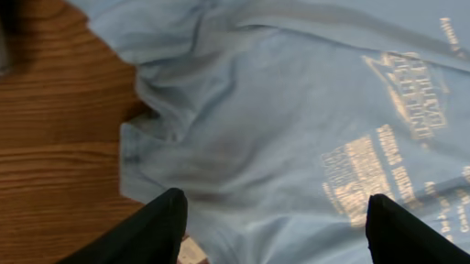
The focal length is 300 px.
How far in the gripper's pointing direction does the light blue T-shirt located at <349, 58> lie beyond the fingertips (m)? ~0.174 m.
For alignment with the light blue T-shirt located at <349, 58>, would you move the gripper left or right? Right.
